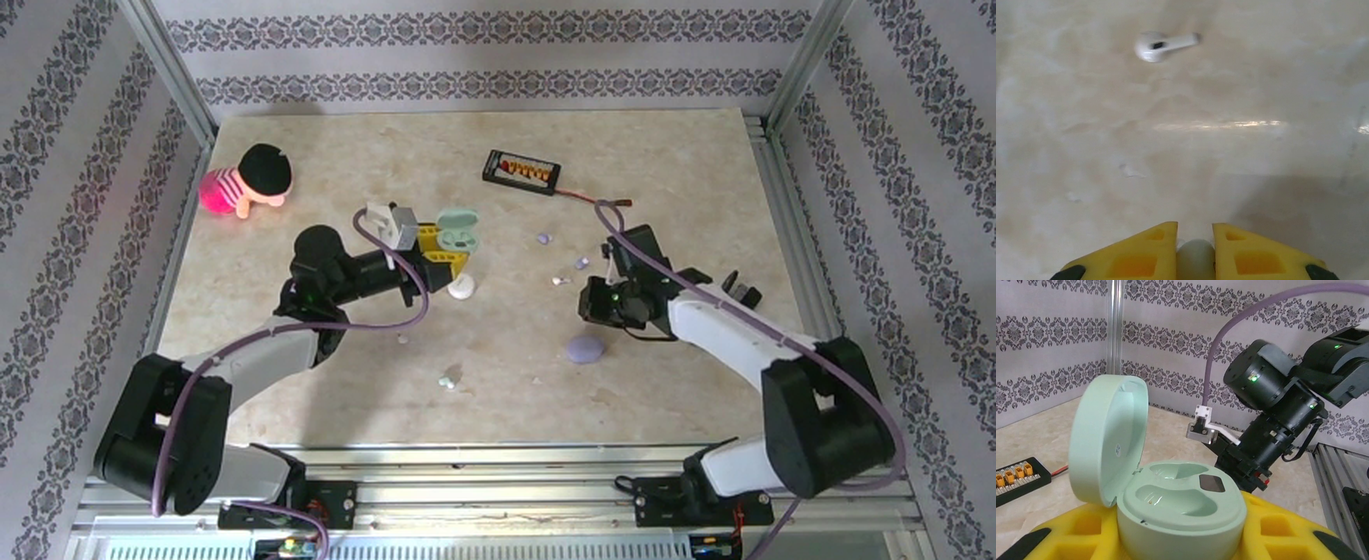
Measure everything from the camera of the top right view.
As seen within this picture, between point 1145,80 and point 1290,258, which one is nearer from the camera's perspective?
point 1290,258

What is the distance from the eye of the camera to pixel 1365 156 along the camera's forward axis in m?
0.12

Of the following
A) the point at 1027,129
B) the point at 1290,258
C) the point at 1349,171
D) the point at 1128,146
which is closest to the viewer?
the point at 1290,258

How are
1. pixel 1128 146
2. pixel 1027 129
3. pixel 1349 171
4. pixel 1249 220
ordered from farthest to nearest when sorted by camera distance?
pixel 1027 129, pixel 1128 146, pixel 1249 220, pixel 1349 171

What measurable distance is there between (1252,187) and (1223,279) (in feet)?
0.27

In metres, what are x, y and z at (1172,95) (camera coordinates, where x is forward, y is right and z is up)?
(0.151, -0.005, 0.025)

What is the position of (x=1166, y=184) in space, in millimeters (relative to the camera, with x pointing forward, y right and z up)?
(157, -9, -25)

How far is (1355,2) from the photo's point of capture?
0.11 metres

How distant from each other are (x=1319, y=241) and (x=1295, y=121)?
5.7 centimetres

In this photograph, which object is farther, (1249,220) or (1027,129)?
(1027,129)

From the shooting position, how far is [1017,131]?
0.671 ft

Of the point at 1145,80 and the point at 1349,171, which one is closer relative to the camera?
the point at 1349,171

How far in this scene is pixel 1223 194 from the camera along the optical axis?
144 mm

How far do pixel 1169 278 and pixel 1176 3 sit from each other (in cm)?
13.3

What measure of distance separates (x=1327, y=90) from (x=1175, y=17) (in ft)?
0.28

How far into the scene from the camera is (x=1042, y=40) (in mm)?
187

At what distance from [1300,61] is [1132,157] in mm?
105

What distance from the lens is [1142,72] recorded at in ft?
0.52

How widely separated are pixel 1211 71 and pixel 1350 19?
2.59 inches

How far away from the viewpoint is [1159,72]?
0.15m

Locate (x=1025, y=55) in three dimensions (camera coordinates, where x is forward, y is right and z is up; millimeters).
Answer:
(195, -112, 60)

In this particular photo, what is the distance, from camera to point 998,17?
20.3 cm

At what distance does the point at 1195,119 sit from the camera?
0.15m
